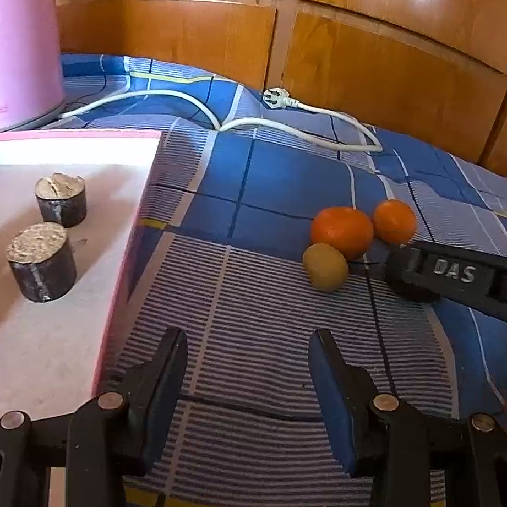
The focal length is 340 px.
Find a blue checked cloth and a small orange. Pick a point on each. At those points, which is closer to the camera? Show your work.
Blue checked cloth: pixel (247, 493), depth: about 10.4 cm
Small orange: pixel (342, 227), depth: about 20.6 cm
Depths: 10.4 < 20.6
Closer to the camera: blue checked cloth
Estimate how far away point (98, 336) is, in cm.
14.3
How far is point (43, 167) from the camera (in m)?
0.24
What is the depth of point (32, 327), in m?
0.14
